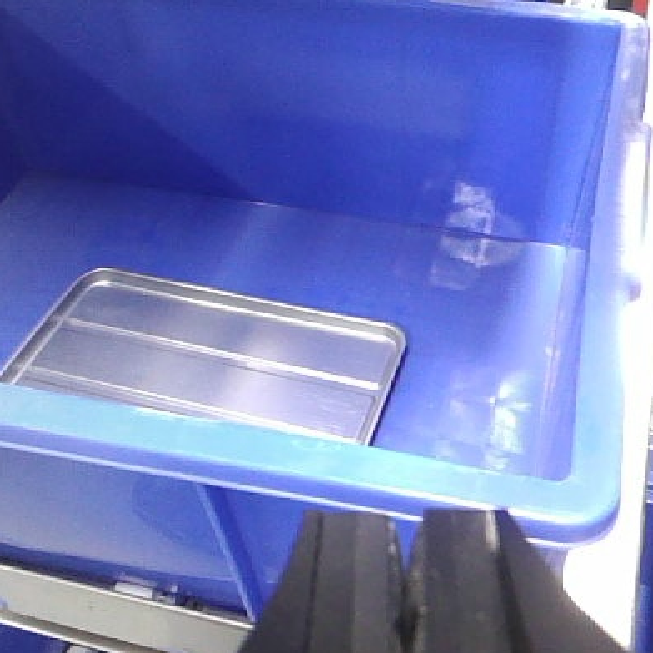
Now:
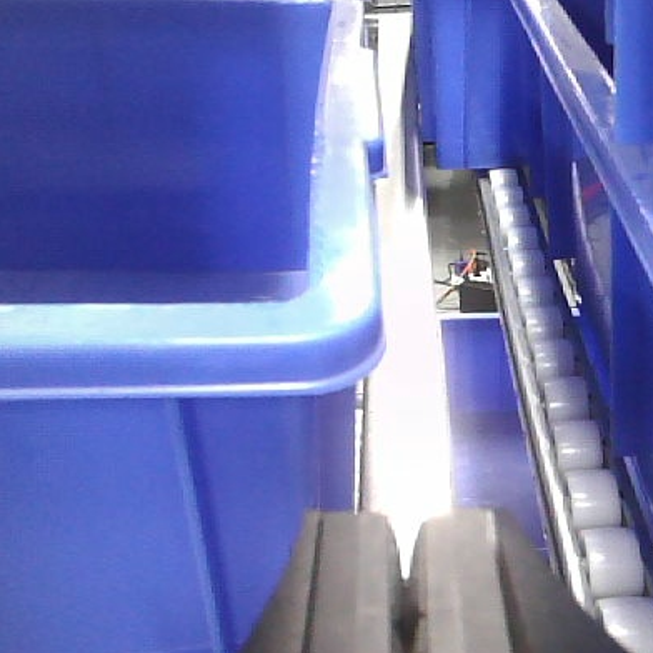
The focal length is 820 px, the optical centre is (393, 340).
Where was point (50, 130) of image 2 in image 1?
[351, 106]
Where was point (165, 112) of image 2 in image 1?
[450, 103]
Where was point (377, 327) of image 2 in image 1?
[615, 511]
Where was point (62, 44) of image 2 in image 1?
[373, 39]
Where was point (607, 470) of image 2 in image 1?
out of view
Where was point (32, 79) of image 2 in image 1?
[343, 64]
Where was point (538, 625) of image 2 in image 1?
on the gripper
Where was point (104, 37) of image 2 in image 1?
[409, 37]
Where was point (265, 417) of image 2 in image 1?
hidden
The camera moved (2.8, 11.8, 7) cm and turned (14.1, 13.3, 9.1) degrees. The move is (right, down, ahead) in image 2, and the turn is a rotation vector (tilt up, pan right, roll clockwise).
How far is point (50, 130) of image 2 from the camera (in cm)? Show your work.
In image 1: (351, 106)
Lens distortion: small
Corrected for the turn = (351, 106) rotated by (-14.1, -13.3, -9.1) degrees = (138, 333)
Disparity in y = 333 - 130 = 203 px
Pixels from centre = 333 - 340 = -7 px
Depth = (focal length · move down - pixels from centre · move ahead) / disparity = (820 · 11.8 - (-7) · 7) / 203 = (9676 - (-49)) / 203 = 9725 / 203 = 47.9 cm
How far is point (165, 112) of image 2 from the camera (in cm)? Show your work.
In image 1: (450, 103)
Lens distortion: small
Corrected for the turn = (450, 103) rotated by (-14.1, -13.3, -9.1) degrees = (238, 318)
Disparity in y = 318 - 112 = 206 px
Pixels from centre = 318 - 340 = -22 px
Depth = (focal length · move down - pixels from centre · move ahead) / disparity = (820 · 11.8 - (-22) · 7) / 206 = (9676 - (-154)) / 206 = 9830 / 206 = 47.7 cm
